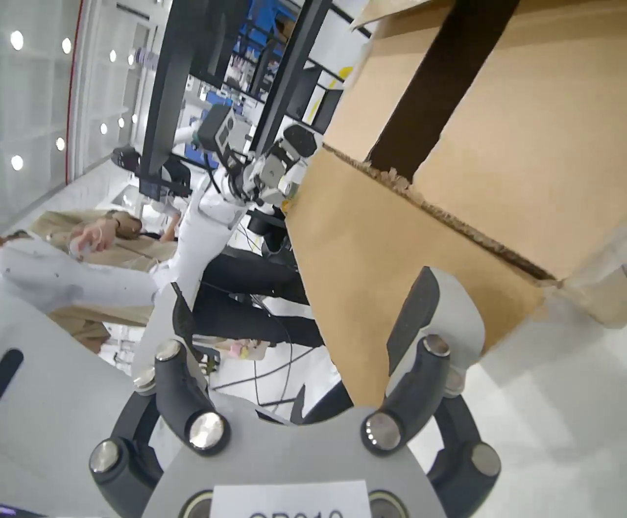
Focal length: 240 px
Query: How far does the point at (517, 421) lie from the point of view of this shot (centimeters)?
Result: 19.8 centimeters from the camera.
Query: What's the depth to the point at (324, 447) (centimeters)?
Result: The camera is 5.7 centimeters from the point at (324, 447).
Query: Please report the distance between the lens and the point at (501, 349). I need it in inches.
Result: The point at (501, 349) sits about 8.8 inches away.
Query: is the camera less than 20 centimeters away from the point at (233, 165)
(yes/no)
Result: no
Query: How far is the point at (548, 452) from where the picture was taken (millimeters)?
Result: 173 millimeters.
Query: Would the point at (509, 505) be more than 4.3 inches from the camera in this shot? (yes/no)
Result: yes
